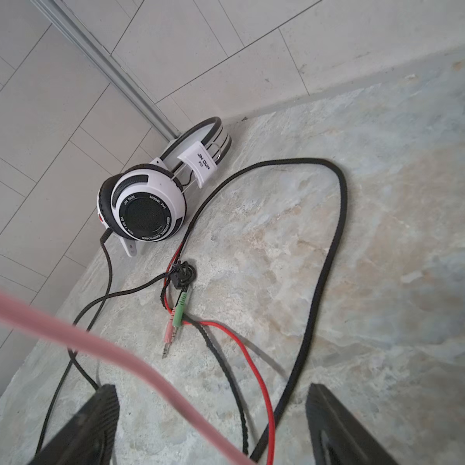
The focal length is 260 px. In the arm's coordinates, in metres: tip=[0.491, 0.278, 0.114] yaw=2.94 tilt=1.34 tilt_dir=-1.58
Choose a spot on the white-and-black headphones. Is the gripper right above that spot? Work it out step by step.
White-and-black headphones: pixel (142, 205)
Spot straight below the gripper: (312, 447)
Offset right in the image ≈ -0.119 m
Offset up in the image ≈ 0.240 m
Image right, in the arm's axes = (cos(yaw), sin(yaw)) = (cos(2.94), sin(2.94)) = (-0.980, 0.200)
Image up, in the arm's axes = (-sin(yaw), cos(yaw)) = (-0.200, -0.980)
Move = offset right × image right + offset up × image up = -0.119 × (-0.980, 0.200) + 0.240 × (-0.200, -0.980) = (0.069, -0.259) m
Target = tip + move = (0.491, 0.278) + (0.069, -0.259) = (0.560, 0.019) m
Length of the move = √(0.069² + (-0.259)²) = 0.268 m
Lined up (within 0.02 m)? 0.268 ≥ 0.02, so no
